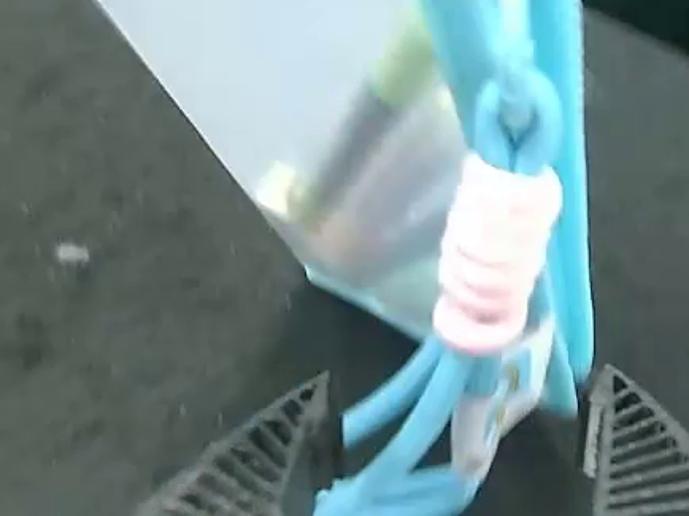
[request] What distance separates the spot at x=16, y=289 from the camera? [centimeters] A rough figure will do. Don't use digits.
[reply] Twenty-seven centimetres
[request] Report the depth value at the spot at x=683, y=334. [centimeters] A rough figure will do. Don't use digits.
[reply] Twenty-eight centimetres
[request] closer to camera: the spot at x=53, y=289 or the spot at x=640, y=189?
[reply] The spot at x=53, y=289
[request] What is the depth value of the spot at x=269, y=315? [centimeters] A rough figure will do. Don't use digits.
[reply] Twenty-seven centimetres
